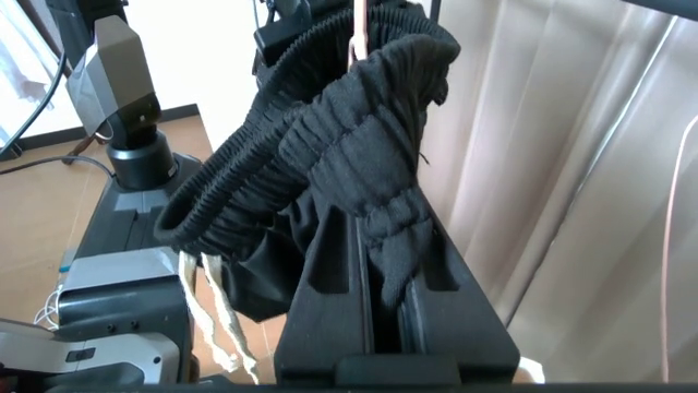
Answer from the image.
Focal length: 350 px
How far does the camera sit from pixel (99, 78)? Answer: Approximately 40.4cm.
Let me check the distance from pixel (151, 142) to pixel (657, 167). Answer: Approximately 82.2cm.
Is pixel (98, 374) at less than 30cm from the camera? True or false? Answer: False.
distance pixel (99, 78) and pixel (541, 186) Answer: Approximately 90.1cm.
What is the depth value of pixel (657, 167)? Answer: Approximately 59.9cm.
